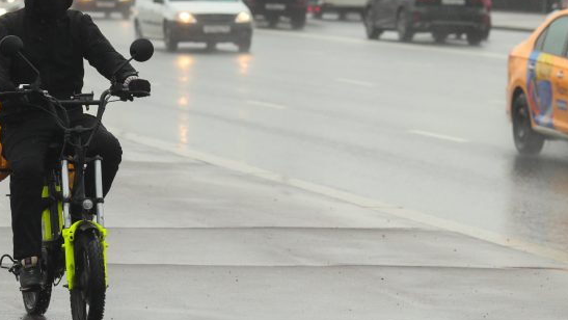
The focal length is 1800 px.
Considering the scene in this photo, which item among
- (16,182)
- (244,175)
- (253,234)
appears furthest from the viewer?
(244,175)

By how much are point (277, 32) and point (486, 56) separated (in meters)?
11.2

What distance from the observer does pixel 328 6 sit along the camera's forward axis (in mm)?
56983

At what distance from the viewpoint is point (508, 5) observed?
60558 mm

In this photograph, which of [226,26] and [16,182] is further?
[226,26]

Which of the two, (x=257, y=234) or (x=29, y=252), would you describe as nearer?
(x=29, y=252)

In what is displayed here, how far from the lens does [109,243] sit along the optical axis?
10.6 meters

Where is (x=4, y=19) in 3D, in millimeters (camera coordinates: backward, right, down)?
(-8108, -1259, -634)

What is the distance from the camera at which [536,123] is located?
16.9 metres

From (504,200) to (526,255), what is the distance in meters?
2.97

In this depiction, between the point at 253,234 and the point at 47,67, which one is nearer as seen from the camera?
the point at 47,67

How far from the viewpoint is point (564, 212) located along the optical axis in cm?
1294

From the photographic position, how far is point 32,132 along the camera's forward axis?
7923 mm

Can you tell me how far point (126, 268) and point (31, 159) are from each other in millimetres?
1995

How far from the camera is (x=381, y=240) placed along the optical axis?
11.1 meters

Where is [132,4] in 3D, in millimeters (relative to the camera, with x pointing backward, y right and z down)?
(-63196, -5319, -5447)

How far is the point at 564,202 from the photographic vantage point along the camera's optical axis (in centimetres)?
1356

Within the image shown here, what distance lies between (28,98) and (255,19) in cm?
4221

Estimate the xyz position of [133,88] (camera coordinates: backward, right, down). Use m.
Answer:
(-7.86, -0.66, -0.31)

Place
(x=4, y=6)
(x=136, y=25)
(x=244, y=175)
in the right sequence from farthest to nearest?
(x=136, y=25)
(x=4, y=6)
(x=244, y=175)

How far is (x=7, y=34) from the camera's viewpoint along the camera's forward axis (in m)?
8.04

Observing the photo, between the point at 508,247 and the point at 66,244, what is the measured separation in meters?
4.10

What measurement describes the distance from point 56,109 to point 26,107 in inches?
5.8
